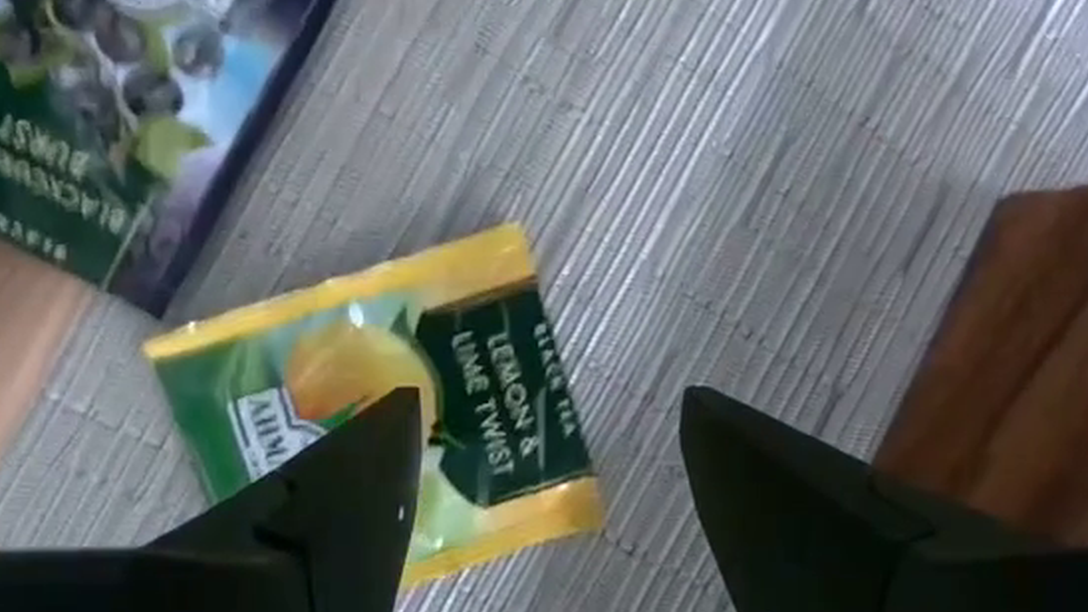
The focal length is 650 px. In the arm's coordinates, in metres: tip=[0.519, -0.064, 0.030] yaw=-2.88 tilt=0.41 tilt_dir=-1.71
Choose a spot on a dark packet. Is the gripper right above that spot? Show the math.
Dark packet: pixel (74, 62)
Spot straight below the gripper: (530, 393)
Gap right in the picture ≈ -0.087 m
Gap up in the picture ≈ 0.064 m
Picture right, in the arm's axes = (cos(yaw), sin(yaw)) = (cos(-2.88), sin(-2.88)) = (-0.966, -0.259)
Picture up, in the arm's axes = (-sin(yaw), cos(yaw)) = (0.259, -0.966)
Move = gap right * picture right + gap up * picture up = -0.087 * (-0.966, -0.259) + 0.064 * (0.259, -0.966) = (0.101, -0.039) m
New position = tip + move = (0.519, -0.064) + (0.101, -0.039) = (0.620, -0.103) m
Length of the move = sqrt(0.101^2 + (-0.039)^2) = 0.108 m
Lined up (within 0.02 m)? 0.108 >= 0.02, so no
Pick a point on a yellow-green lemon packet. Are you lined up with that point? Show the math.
Yellow-green lemon packet: pixel (497, 404)
Spot straight below the gripper: (530, 393)
Gap right in the picture ≈ -0.008 m
Gap up in the picture ≈ -0.001 m
Picture right, in the arm's axes = (cos(yaw), sin(yaw)) = (cos(-2.88), sin(-2.88)) = (-0.966, -0.259)
Picture up, in the arm's axes = (-sin(yaw), cos(yaw)) = (0.259, -0.966)
Move = gap right * picture right + gap up * picture up = -0.008 * (-0.966, -0.259) + (-0.001) * (0.259, -0.966) = (0.007, 0.003) m
New position = tip + move = (0.519, -0.064) + (0.007, 0.003) = (0.526, -0.061) m
Length of the move = sqrt(0.007^2 + 0.003^2) = 0.008 m
Lined up (within 0.02 m)? 0.008 < 0.02, so yes
